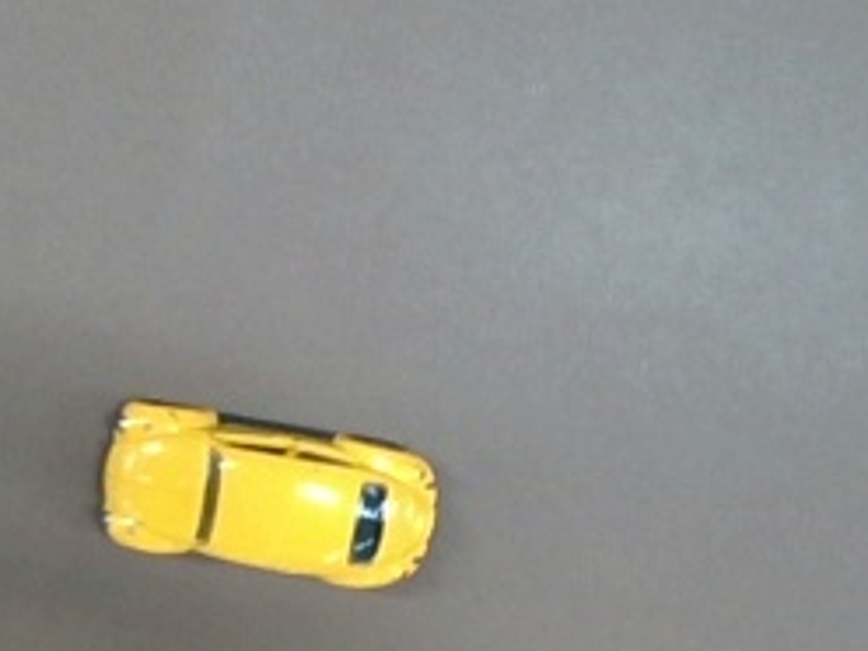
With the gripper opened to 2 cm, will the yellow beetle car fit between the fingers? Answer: no
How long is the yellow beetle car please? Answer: 10.2 cm
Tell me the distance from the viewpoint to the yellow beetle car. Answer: 40.9 cm
